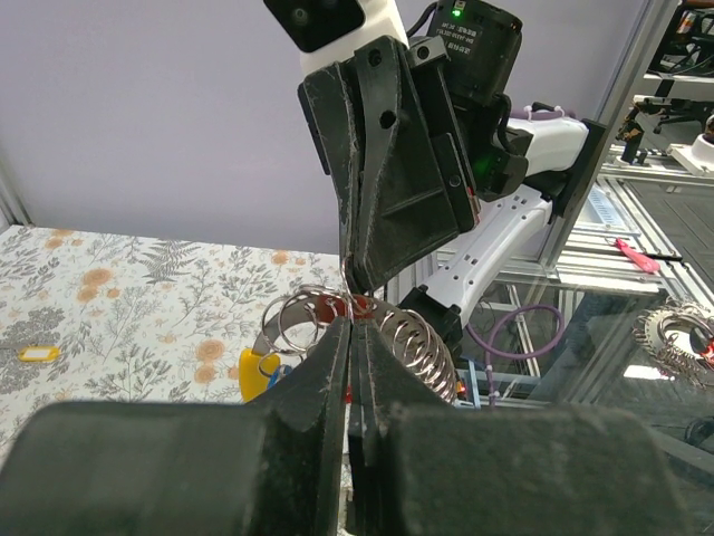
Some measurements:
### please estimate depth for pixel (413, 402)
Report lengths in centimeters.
7.8

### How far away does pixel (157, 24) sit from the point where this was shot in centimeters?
62.3

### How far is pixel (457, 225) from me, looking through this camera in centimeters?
21.7

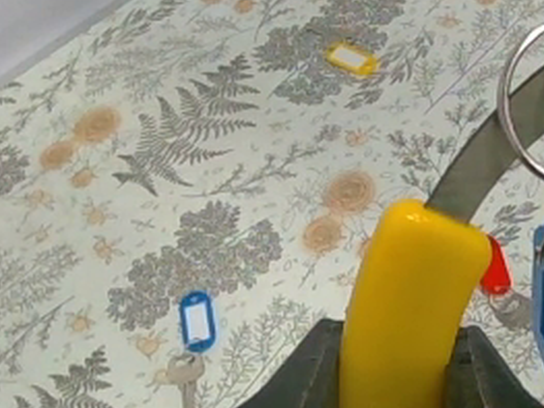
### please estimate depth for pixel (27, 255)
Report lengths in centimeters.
64.3

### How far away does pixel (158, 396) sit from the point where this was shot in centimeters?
54.0

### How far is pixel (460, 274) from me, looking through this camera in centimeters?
10.8

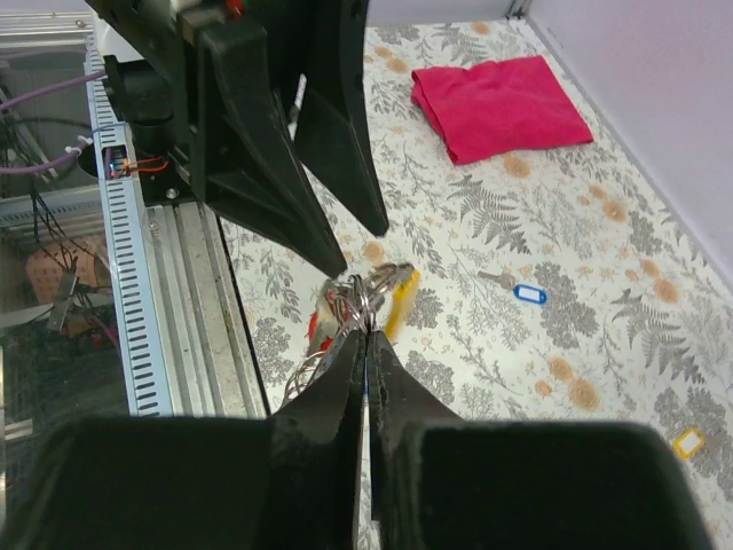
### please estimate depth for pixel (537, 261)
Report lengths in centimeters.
63.9

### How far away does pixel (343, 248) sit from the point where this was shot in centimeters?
59.0

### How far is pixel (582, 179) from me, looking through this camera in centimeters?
73.8

